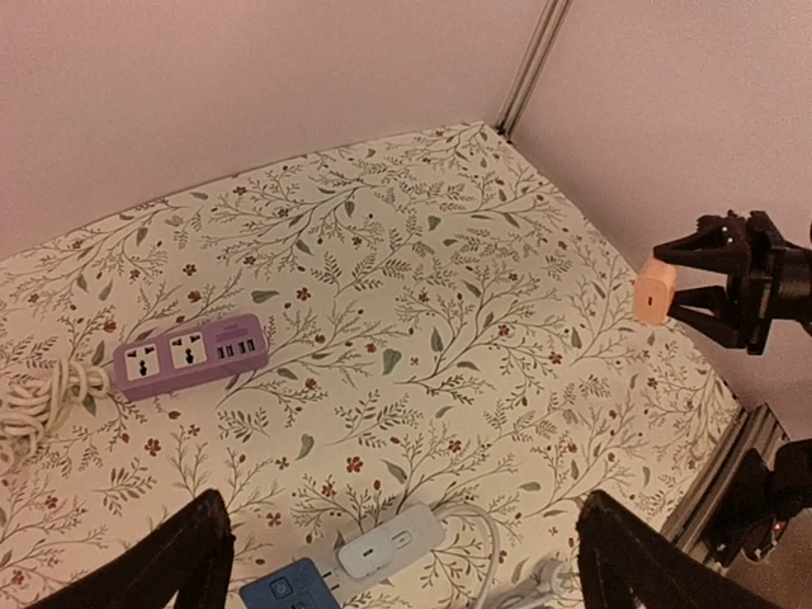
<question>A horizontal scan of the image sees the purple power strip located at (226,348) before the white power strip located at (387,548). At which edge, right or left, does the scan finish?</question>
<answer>right</answer>
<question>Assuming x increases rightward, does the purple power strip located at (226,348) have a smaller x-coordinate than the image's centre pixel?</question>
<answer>yes</answer>
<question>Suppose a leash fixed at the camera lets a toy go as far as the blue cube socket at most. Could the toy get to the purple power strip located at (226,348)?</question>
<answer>no</answer>
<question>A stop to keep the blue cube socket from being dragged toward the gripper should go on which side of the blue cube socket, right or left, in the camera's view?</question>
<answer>right</answer>
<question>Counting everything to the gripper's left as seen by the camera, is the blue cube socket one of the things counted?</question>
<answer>yes</answer>
